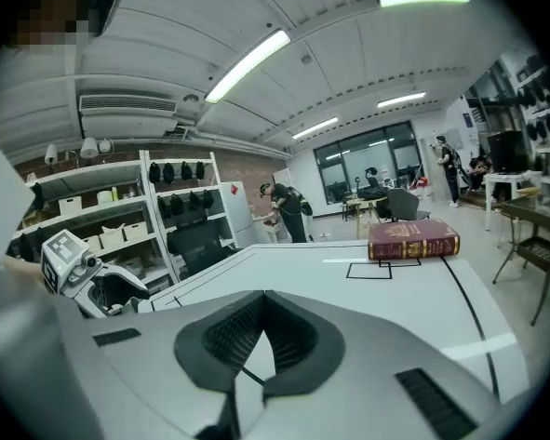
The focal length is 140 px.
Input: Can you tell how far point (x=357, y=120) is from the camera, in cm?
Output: Point (x=357, y=120) sits about 360.0 cm away.
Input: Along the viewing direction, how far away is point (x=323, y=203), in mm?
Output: 4982 mm from the camera.
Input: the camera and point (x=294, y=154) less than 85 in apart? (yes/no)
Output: no
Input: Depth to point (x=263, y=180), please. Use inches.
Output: 160.5 in, roughly.
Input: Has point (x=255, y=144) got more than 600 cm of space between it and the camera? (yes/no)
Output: no
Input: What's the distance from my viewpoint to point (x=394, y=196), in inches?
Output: The depth is 58.2 in.
